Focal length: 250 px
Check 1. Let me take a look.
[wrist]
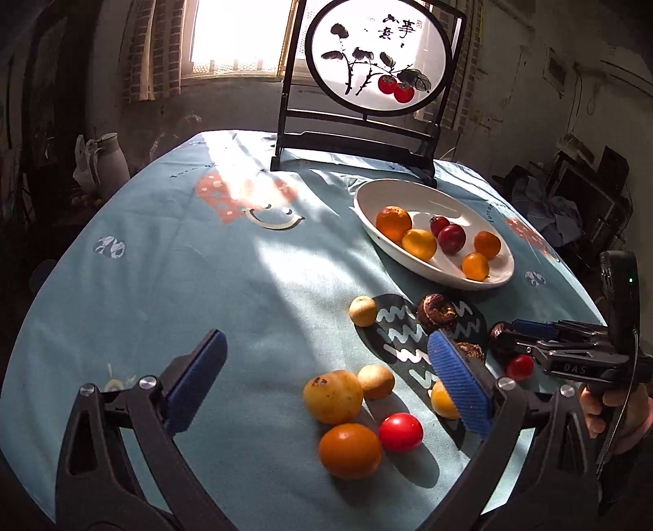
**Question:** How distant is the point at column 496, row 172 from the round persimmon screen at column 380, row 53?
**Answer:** 121.4 cm.

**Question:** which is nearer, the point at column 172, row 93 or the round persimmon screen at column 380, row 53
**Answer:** The round persimmon screen at column 380, row 53.

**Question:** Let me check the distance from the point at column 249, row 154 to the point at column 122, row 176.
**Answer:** 60.2 cm.

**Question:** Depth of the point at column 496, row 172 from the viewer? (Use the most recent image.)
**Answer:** 118.2 cm.

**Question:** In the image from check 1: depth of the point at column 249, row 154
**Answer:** 48.9 cm.

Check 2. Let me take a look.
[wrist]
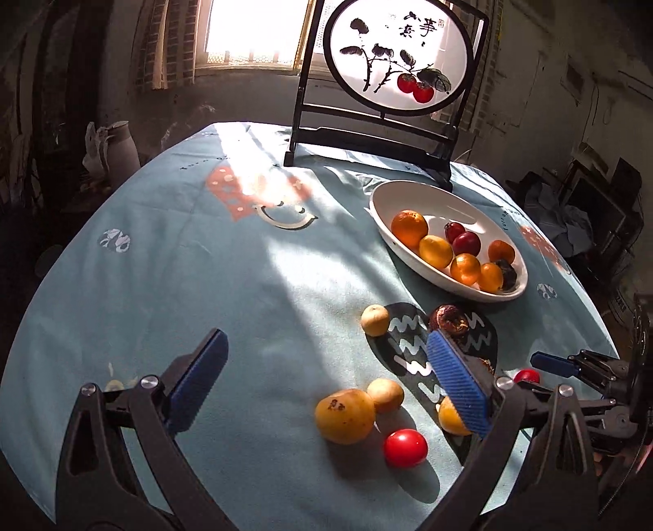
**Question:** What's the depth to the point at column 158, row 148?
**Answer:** 79.9 cm.

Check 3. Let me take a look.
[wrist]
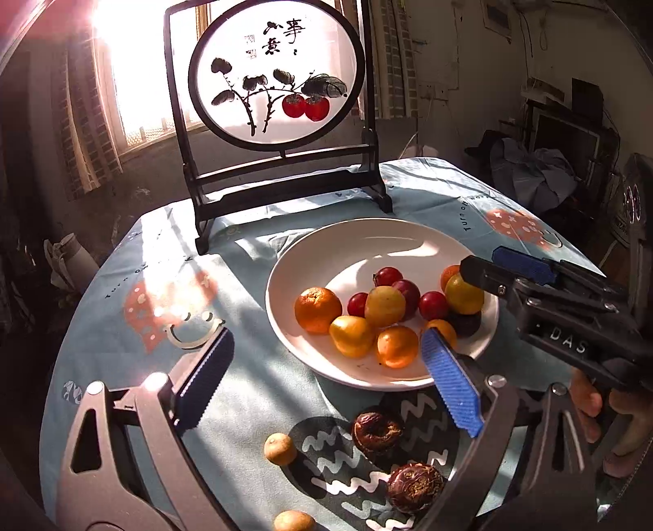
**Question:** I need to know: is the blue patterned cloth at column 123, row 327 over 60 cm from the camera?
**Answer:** No.

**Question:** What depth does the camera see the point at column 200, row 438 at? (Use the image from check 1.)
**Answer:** 11.9 cm.

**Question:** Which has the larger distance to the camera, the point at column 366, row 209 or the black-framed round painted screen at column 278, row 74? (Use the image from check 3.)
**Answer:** The point at column 366, row 209.

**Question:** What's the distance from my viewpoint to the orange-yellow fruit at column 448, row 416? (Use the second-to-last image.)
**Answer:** 13.8 cm.

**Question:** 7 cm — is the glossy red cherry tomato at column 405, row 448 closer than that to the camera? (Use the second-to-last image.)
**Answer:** No.

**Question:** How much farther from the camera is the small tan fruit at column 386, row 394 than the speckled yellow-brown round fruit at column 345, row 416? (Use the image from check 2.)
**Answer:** 2.2 cm.

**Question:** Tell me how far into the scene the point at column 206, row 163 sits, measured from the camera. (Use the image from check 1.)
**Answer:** 40.9 cm.

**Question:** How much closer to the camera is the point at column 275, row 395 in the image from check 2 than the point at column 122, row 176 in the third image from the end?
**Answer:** 49.2 cm.

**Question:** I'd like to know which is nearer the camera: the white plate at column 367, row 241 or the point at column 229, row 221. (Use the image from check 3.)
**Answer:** The white plate at column 367, row 241.

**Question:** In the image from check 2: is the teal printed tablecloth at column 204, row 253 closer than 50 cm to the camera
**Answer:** Yes.

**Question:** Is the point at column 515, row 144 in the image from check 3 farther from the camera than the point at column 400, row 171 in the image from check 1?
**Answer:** Yes.

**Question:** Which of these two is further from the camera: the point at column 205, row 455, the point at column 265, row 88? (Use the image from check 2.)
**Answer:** The point at column 265, row 88.

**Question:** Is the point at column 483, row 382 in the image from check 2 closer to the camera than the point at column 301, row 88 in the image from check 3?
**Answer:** Yes.

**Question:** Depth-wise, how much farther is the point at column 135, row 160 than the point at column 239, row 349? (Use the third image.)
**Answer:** 54.7 cm.

